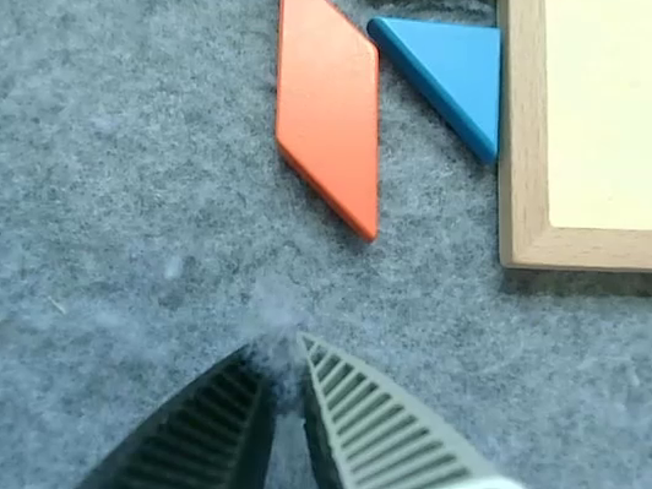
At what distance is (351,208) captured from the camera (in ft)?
0.433

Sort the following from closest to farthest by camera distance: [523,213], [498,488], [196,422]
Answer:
[498,488] → [196,422] → [523,213]

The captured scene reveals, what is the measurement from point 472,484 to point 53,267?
0.359ft

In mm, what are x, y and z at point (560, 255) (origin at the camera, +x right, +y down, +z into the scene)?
(56, 3, 133)

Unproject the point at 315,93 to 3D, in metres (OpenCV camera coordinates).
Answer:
(-0.003, -0.037, 0.136)

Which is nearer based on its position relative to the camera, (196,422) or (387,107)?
(196,422)

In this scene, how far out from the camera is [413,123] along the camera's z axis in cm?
14.6

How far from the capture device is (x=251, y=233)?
14.0cm

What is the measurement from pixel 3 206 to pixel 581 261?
0.142m

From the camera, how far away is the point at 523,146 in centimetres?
13.7

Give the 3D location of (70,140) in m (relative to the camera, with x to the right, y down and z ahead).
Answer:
(-0.065, -0.026, 0.142)

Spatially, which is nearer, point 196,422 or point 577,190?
point 196,422

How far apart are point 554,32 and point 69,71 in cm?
12.7

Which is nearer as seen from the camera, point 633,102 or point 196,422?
point 196,422

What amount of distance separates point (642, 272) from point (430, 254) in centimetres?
5.4

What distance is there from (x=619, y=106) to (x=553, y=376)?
0.238ft

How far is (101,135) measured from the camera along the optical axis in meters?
0.142

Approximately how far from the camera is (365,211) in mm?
132

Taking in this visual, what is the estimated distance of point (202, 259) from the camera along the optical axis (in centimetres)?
13.8

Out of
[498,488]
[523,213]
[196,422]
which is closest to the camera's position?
[498,488]

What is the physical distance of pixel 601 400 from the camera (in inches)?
5.37

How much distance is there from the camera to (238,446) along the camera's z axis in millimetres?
97

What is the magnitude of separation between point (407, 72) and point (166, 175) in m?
0.067
